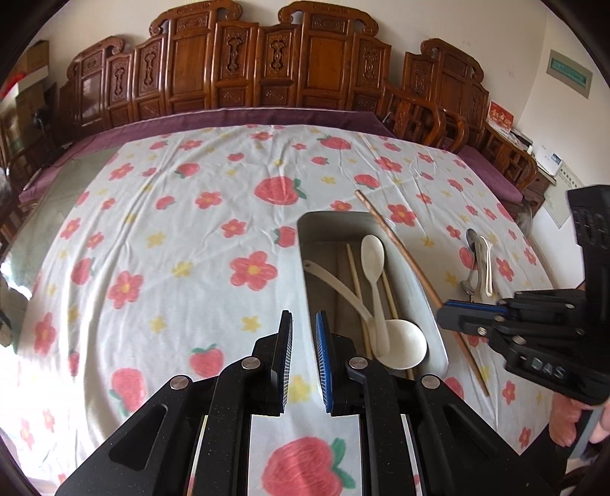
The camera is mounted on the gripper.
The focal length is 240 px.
Q1. Ranking point (131,384) and point (173,220) by distance from the camera, which comes out farther?
A1. Point (173,220)

Q2. Ranking point (240,77) and point (275,436) by distance from the camera, which comes out farther?
A2. Point (240,77)

Q3. Ranking point (289,100) and point (116,360) by distance from the camera, which comes out farther?
A3. Point (289,100)

Q4. For this image, is point (248,93) less than 2000 millimeters away from the camera? Reply YES or NO.
A4. YES

Q5. Determine the distance from point (248,93) to point (289,100).
A5. 211 millimeters

